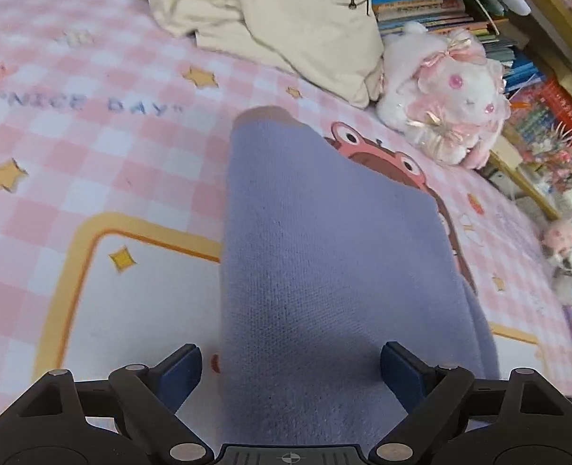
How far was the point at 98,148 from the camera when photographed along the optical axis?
0.21 metres

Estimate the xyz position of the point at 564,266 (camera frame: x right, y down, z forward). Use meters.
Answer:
(0.533, 0.052, 0.520)

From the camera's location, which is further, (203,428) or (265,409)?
(203,428)

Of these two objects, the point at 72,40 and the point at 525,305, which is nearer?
the point at 72,40

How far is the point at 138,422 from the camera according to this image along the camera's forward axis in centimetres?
6.6

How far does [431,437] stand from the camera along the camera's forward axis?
6.0 cm

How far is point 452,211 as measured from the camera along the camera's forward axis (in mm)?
400

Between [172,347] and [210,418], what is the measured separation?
0.04 m

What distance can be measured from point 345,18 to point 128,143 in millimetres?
333

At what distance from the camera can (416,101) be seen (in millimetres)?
409

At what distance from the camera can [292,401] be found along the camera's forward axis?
0.377ft

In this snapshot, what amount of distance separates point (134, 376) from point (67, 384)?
0.02m

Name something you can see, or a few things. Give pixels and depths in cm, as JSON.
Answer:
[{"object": "folded garment", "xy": [329, 269], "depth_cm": 15.8}]

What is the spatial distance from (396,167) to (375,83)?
126 mm

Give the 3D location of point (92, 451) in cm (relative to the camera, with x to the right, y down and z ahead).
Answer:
(-3.9, 4.2, 5.2)

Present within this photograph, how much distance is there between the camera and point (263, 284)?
141mm

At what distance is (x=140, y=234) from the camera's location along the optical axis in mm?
188

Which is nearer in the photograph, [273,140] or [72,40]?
[273,140]
